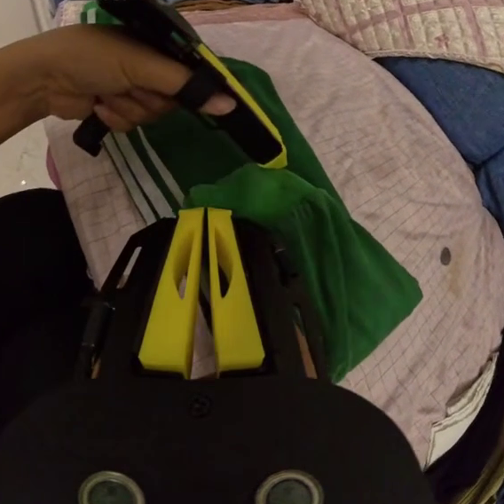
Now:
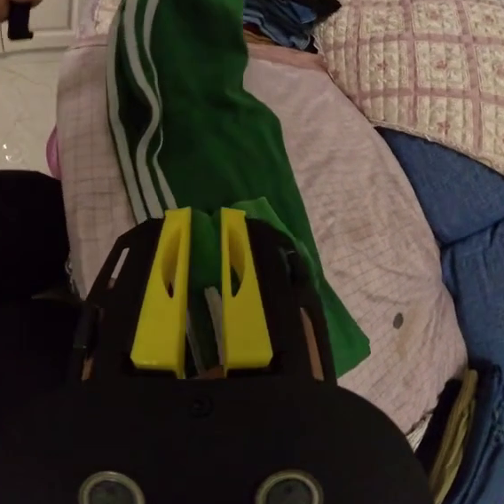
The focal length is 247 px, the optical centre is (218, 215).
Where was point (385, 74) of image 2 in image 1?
[367, 2]
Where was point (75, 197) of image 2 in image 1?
[76, 201]
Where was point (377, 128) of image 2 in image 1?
[376, 59]
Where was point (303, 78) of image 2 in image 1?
[285, 29]
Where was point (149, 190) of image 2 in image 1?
[144, 175]
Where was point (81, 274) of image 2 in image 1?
[96, 275]
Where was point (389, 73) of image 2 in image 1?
[371, 0]
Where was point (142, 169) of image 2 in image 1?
[133, 155]
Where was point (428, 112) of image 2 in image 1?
[422, 29]
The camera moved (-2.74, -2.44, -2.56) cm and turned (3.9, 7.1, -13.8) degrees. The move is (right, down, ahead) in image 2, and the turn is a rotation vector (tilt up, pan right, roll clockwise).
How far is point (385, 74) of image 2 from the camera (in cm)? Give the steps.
Same point in image 1: (367, 2)
Lens distortion: too large to triangulate
Estimated depth: about 61.2 cm
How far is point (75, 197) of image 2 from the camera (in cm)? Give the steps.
Same point in image 1: (76, 201)
Lens distortion: too large to triangulate
Estimated depth: about 32.8 cm
